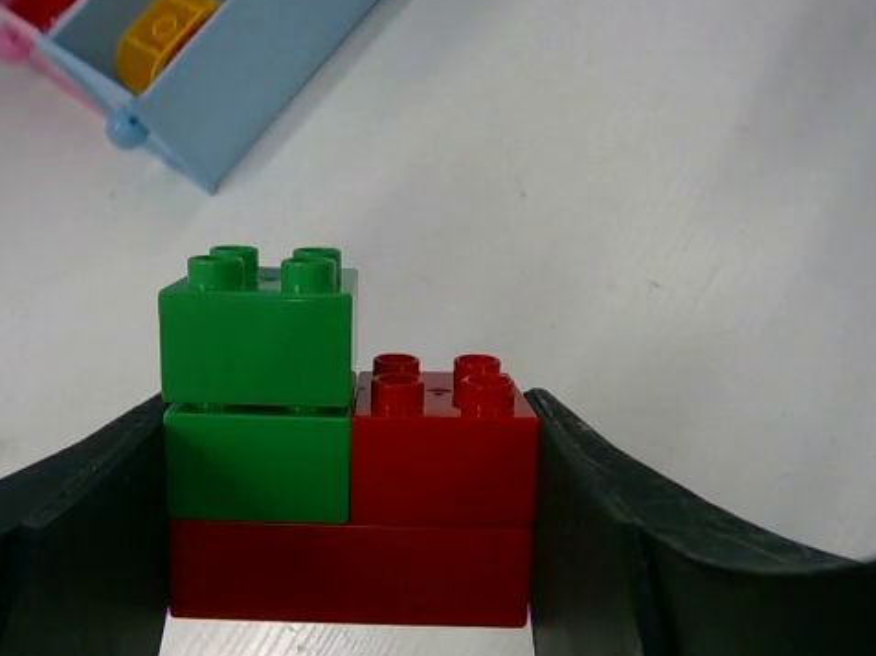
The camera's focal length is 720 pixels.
What would a ruler say the green brick near (254, 465) is, lengthwise? Answer in millimeters. A rough figure will do. 30
open gripper how much for the green brick near (254, 465)? Answer in millimeters. A rough figure will do. 19
